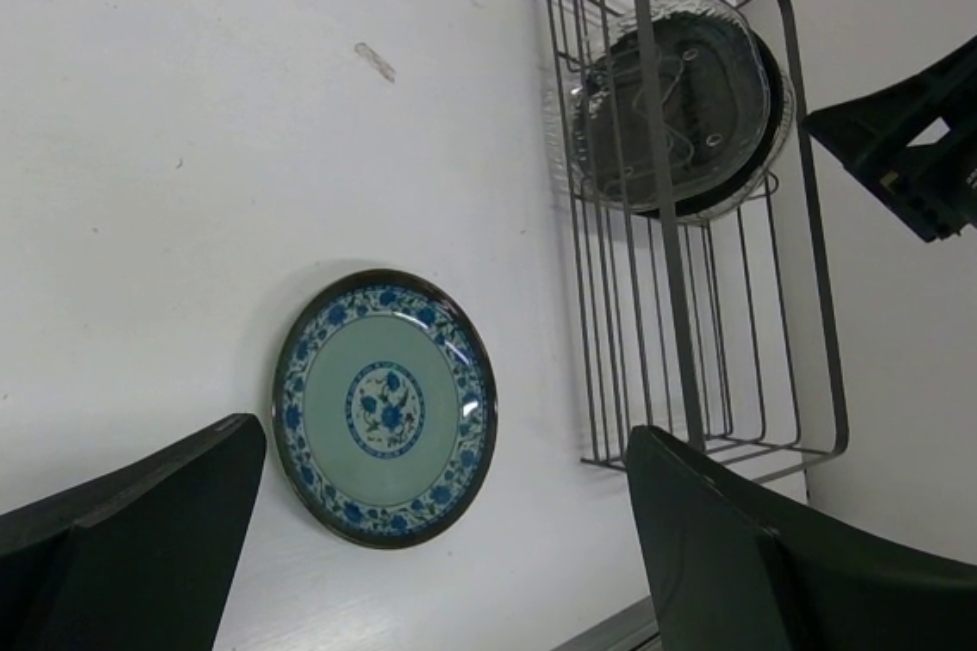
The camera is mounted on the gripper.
From the fingertips, how far forward (along the gripper axis) is the round blue-and-white patterned plate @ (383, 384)? [centimetres] 14.6 cm
Lateral shift needed to align the end effector with the round blue-and-white patterned plate? [centimetres] Left 4.3 cm
